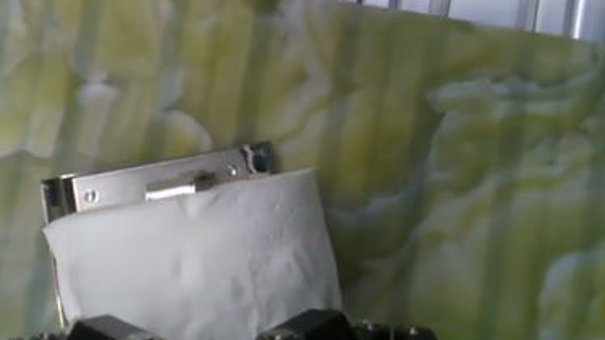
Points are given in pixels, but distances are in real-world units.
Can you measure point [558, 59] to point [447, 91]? The distance of point [558, 59] from point [447, 91] is about 2.1 inches.
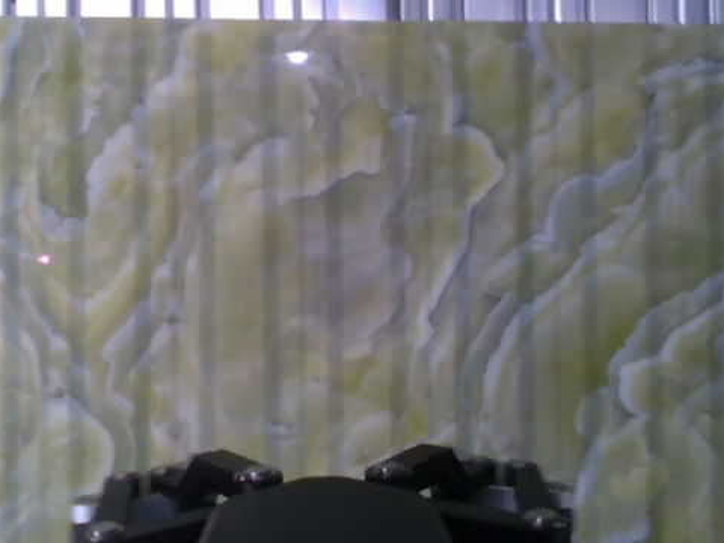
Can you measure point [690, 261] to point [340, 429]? The distance of point [690, 261] from point [340, 429] is about 9.6 inches.
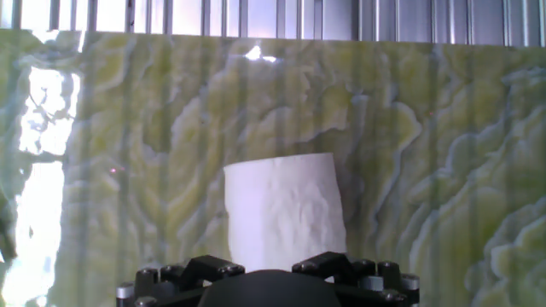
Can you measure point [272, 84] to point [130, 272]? The distance of point [272, 84] from point [130, 272] is about 9.5 inches.
